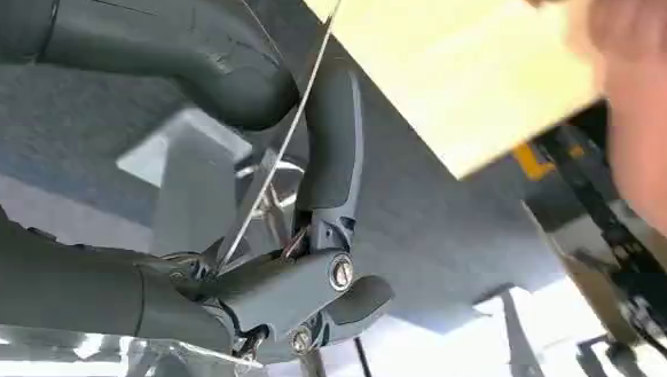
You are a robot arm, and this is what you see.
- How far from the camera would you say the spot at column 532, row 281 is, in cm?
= 331.9
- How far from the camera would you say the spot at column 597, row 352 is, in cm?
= 474.8
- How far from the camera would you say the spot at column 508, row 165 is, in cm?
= 207.9
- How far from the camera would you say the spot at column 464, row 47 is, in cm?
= 42.1
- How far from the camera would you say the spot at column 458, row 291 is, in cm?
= 309.7
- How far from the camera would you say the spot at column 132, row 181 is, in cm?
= 149.0
